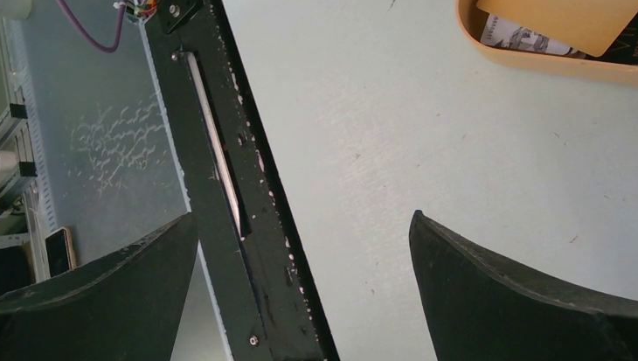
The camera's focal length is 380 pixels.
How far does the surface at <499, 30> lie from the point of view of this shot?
10.0 inches.
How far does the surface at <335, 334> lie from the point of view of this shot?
13.6 inches.
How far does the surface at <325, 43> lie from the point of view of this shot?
14.0 inches.
